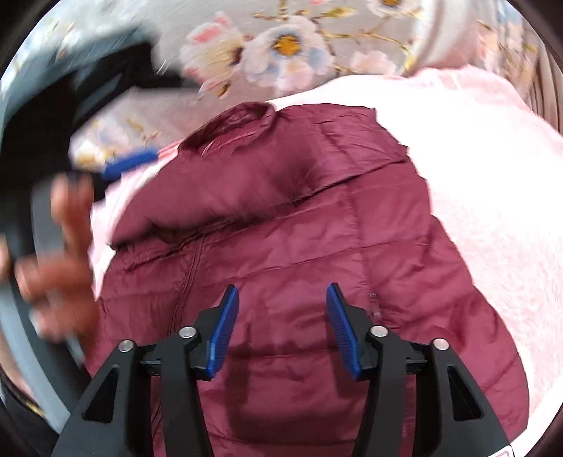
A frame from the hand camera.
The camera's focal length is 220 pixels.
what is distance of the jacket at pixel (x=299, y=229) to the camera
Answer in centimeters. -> Close to 18.0 cm.
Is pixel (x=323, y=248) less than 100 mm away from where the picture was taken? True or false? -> false
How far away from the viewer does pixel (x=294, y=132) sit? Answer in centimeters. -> 31.1 cm from the camera.
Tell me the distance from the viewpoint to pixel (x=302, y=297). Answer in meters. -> Approximately 0.137 m.
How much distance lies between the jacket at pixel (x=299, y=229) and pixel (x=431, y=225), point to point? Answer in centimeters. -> 11.1 cm
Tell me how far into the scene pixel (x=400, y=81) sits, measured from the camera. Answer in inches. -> Close to 15.6 in.
